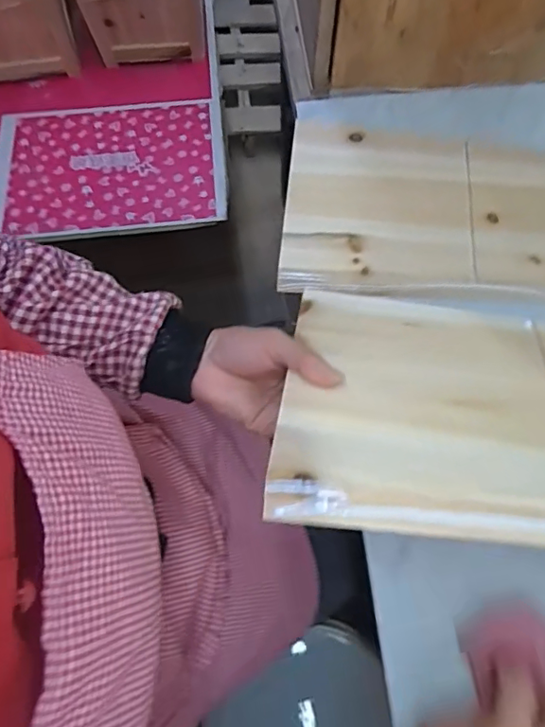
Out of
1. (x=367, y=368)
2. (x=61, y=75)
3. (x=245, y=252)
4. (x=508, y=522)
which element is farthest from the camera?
(x=245, y=252)

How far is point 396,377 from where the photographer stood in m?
0.41

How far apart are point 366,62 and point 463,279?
29.9cm

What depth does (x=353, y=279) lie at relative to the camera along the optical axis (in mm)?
541

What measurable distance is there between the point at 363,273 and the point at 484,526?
28.1 cm

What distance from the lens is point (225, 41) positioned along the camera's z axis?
59.37 inches

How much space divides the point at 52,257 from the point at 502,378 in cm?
35.7

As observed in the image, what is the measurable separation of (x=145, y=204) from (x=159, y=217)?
36 millimetres

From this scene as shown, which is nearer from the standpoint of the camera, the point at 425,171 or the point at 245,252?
the point at 425,171

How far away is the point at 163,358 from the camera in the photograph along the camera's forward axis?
424 mm

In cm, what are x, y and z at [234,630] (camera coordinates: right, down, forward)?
(-3.7, 26.0, 57.5)

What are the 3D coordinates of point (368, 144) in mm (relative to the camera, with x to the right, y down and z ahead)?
(114, -262, 596)

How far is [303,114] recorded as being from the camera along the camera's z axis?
0.62 meters

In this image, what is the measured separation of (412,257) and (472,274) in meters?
0.07

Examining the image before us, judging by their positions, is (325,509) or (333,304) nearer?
(325,509)

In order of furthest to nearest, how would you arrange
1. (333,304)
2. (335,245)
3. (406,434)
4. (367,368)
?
(335,245) > (333,304) > (367,368) > (406,434)

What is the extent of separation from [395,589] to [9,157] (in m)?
0.96

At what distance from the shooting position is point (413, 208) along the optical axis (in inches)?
21.98

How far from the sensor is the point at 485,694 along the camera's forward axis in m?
0.41

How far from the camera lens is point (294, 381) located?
1.331ft

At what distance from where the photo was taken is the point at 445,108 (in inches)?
24.75

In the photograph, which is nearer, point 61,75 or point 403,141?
point 403,141

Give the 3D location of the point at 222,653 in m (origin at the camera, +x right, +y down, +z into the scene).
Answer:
(-0.047, 0.278, 0.568)
